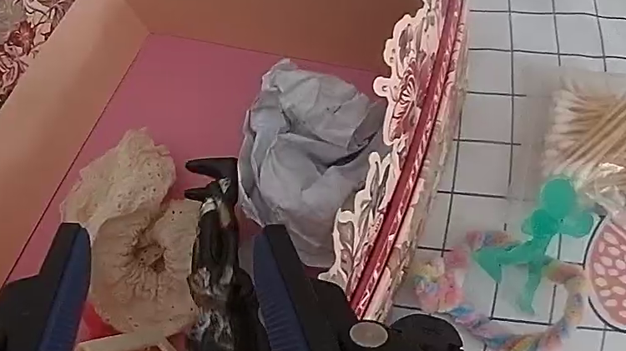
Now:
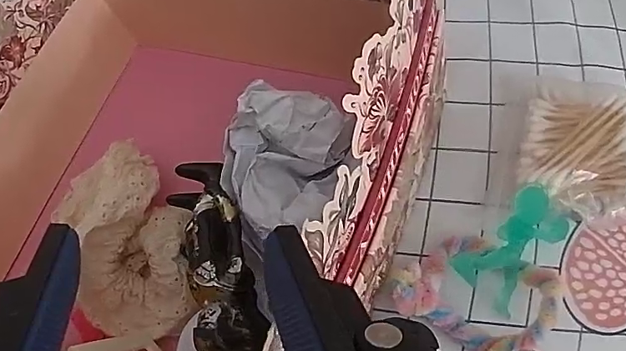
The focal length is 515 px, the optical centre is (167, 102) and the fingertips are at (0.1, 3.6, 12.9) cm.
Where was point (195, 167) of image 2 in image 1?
[206, 163]
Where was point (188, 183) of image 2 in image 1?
[200, 177]
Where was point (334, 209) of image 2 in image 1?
[365, 198]
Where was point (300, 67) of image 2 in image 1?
[317, 56]
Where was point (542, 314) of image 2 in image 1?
[568, 311]
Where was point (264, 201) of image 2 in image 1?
[283, 182]
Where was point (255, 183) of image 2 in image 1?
[275, 163]
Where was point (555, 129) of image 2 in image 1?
[580, 121]
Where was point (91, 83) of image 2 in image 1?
[102, 71]
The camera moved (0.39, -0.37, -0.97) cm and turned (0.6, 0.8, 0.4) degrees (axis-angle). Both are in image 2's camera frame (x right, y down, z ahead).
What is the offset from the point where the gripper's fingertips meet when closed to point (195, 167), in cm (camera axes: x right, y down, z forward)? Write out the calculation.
Match in image 1: (206, 163)
Lens distortion: small
Without the rotation = (206, 163) rotated by (-0.6, -0.8, -0.4) degrees = (199, 168)
Shift in x = 199 - 195 = 4 px, too small to triangulate
Depth ≈ 24.5 cm
Right of the camera = (x - centre x) * depth / focal length = (195 - 167) * 24.5 / 515 = 1.3 cm
Down from the camera = (y - centre y) * depth / focal length = (167 - 102) * 24.5 / 515 = 3.1 cm
Offset = (right, down, depth) - fingertips = (1.3, 3.1, 24.5) - (0.1, 3.6, 12.9) = (1.2, -0.5, 11.6) cm
Would the fingertips close on that exact spot? no
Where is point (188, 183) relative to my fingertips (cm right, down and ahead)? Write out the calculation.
Match in image 1: (200, 177)
Lens distortion: small
Without the rotation = (200, 177) rotated by (-0.6, -0.8, -0.4) degrees = (193, 182)
Shift in x = 193 - 188 = 5 px, too small to triangulate
Depth ≈ 30.4 cm
Right of the camera = (x - centre x) * depth / focal length = (188 - 167) * 30.4 / 515 = 1.2 cm
Down from the camera = (y - centre y) * depth / focal length = (183 - 102) * 30.4 / 515 = 4.8 cm
Offset = (right, down, depth) - fingertips = (1.2, 4.8, 30.4) - (0.1, 3.6, 12.9) = (1.1, 1.2, 17.5) cm
Would the fingertips close on that exact spot? no
